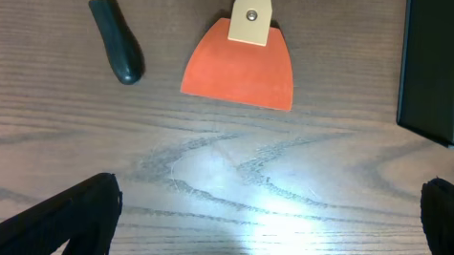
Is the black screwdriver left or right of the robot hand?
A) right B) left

B) left

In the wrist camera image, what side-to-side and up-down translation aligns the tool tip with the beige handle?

Left: 1.7 centimeters, then up: 1.3 centimeters

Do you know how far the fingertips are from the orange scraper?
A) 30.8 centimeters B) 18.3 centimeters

B) 18.3 centimeters

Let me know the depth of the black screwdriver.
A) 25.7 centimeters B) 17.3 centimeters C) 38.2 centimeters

A) 25.7 centimeters

